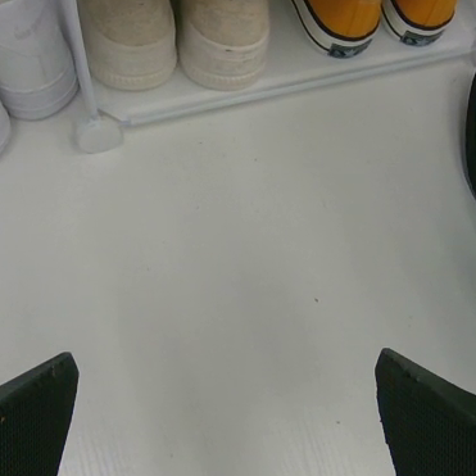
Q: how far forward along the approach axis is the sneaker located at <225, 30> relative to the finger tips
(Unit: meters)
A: 0.341 m or so.
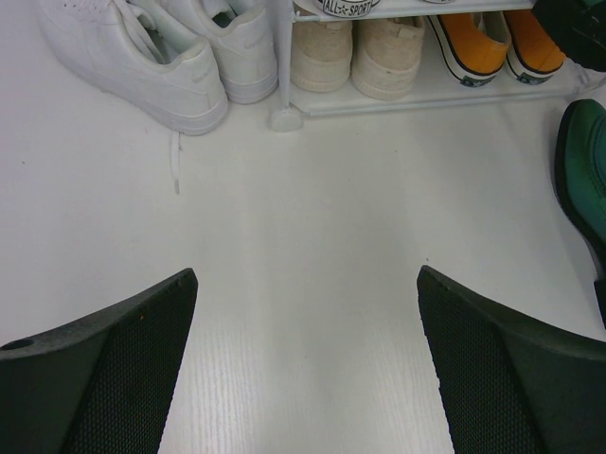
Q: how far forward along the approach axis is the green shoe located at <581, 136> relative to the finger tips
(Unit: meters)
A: 0.274 m or so.
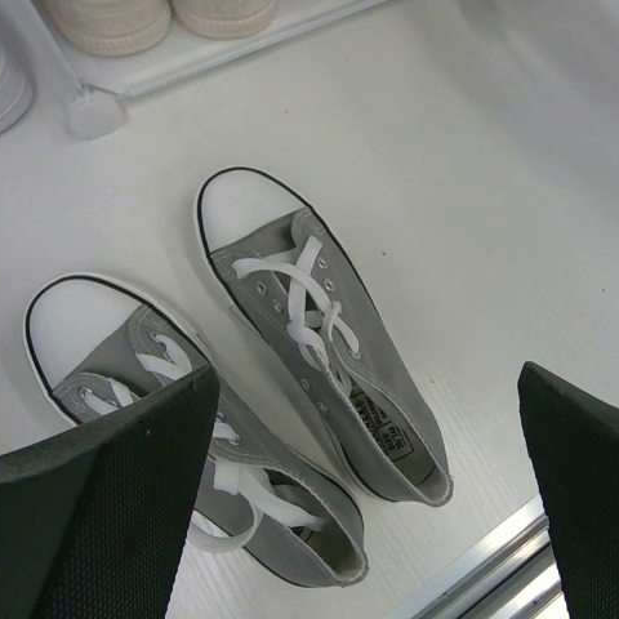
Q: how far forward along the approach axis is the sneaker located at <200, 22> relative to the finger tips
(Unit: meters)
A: 0.319 m or so.
